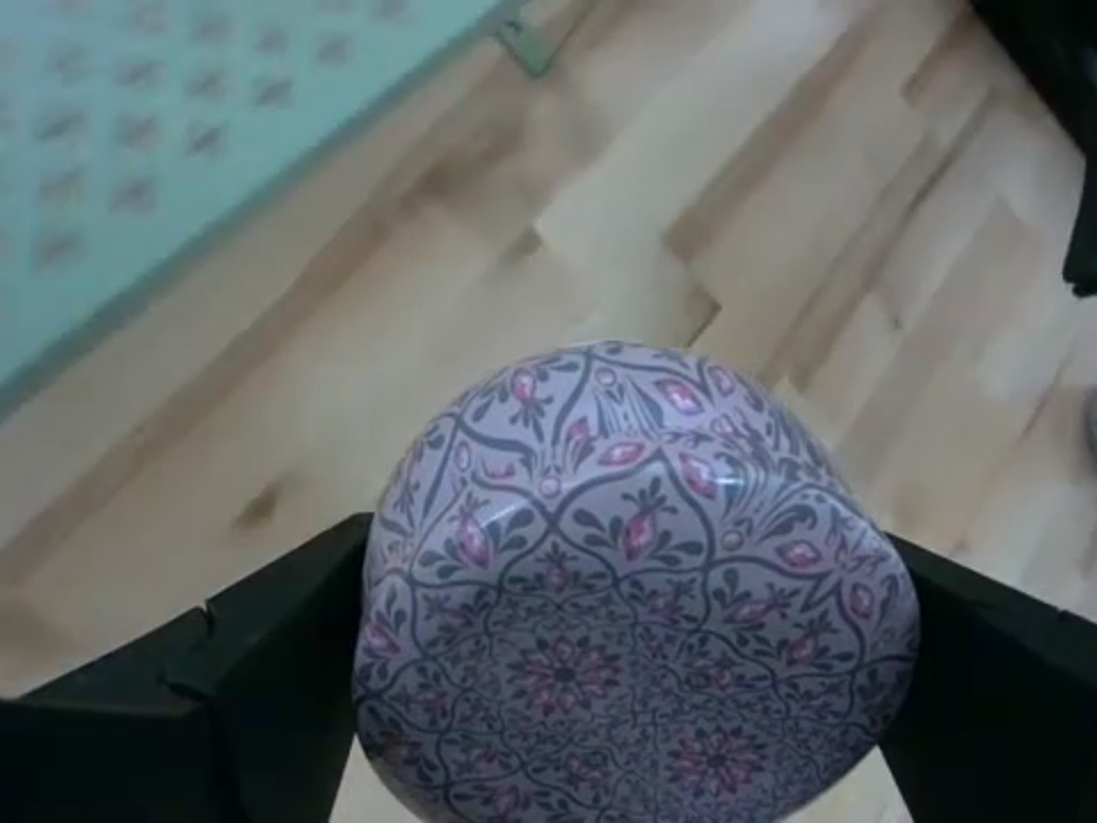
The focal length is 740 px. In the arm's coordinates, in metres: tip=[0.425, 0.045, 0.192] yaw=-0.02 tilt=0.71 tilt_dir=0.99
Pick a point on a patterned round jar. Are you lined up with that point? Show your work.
Patterned round jar: pixel (636, 654)
Going straight down, the gripper lands at: (607, 547)
Error right in the picture: about -0.012 m, after correcting for the viewing angle (in raw pixels, the point is right of the landing spot)
Error up in the picture: about -0.012 m
Picture right, in the arm's axes = (cos(yaw), sin(yaw)) = (cos(-0.02), sin(-0.02)) = (1.000, -0.020)
Picture up, in the arm's axes = (-sin(yaw), cos(yaw)) = (0.020, 1.000)
Move = error right * picture right + error up * picture up = -0.012 * (1.000, -0.020) + (-0.012) * (0.020, 1.000) = (-0.012, -0.012) m
Target = tip + move = (0.425, 0.045) + (-0.012, -0.012) = (0.413, 0.033) m
Distance to move = sqrt((-0.012)^2 + (-0.012)^2) = 0.017 m
Lined up (within 0.02 m)? 0.017 < 0.02, so yes
